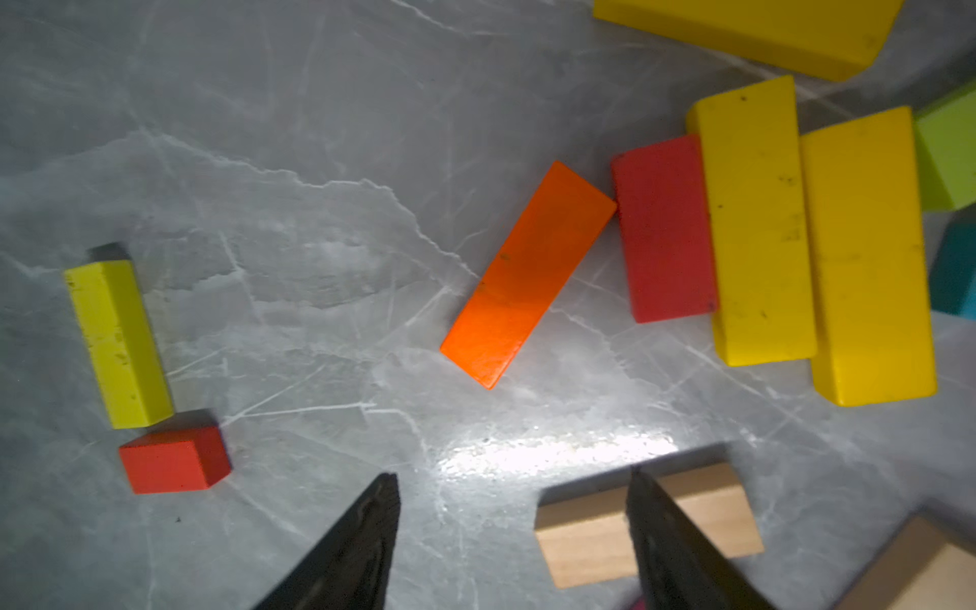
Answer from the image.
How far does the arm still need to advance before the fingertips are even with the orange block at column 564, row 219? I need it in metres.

0.069 m

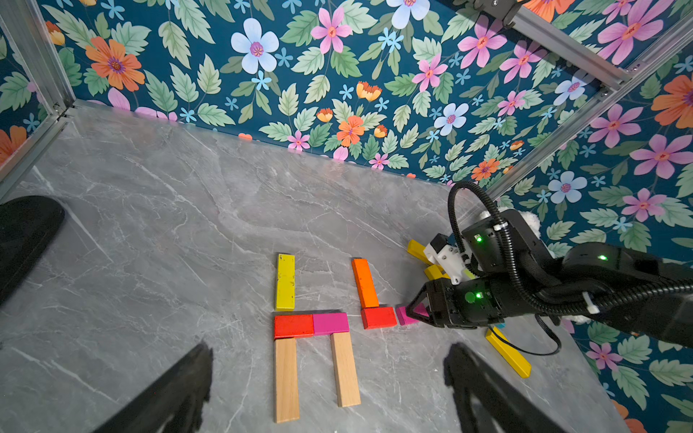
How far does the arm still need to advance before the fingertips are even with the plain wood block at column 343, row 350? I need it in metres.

0.184 m

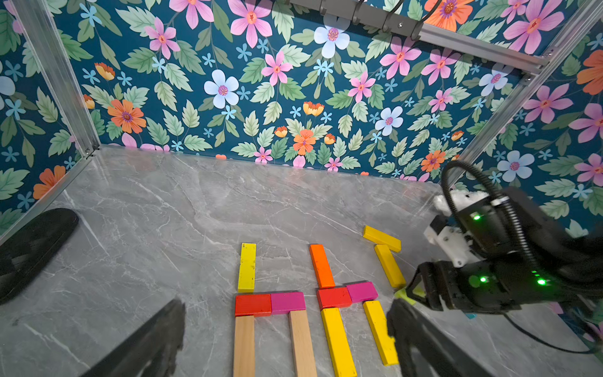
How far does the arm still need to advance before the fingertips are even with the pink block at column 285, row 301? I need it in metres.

0.184 m

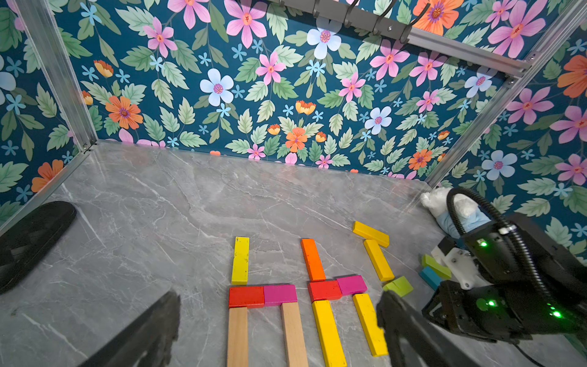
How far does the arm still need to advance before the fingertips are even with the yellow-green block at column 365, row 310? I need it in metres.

0.181 m

